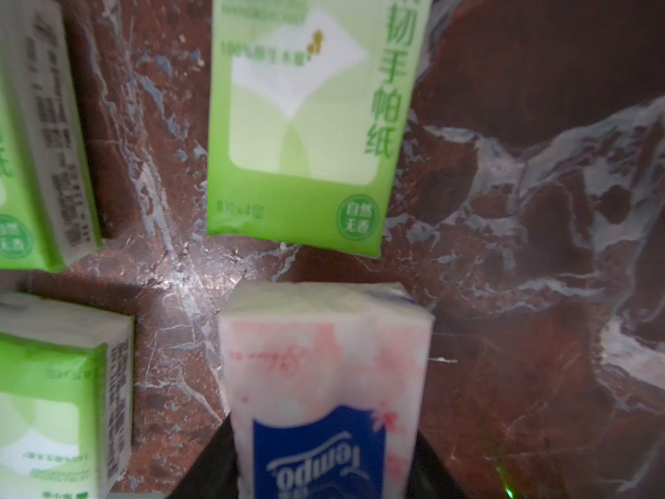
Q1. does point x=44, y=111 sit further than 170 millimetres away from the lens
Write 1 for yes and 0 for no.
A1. 0

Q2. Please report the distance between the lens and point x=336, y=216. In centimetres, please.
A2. Depth: 8.0 centimetres.

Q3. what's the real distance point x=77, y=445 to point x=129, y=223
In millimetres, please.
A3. About 82 millimetres apart.

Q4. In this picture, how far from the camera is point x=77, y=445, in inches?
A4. 4.0 inches from the camera.

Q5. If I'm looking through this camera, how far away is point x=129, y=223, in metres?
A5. The camera is 0.105 metres from point x=129, y=223.

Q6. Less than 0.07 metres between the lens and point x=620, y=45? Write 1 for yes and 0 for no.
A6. 0

